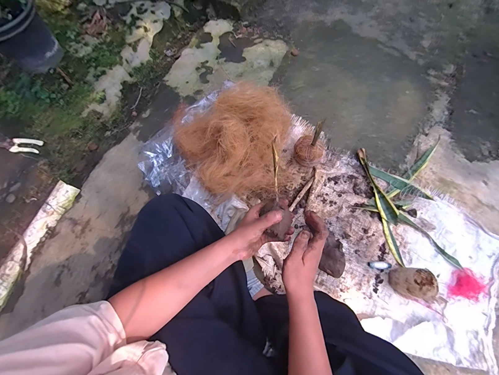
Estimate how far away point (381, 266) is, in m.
0.650
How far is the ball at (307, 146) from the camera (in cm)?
67.4
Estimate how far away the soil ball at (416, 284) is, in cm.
60.6
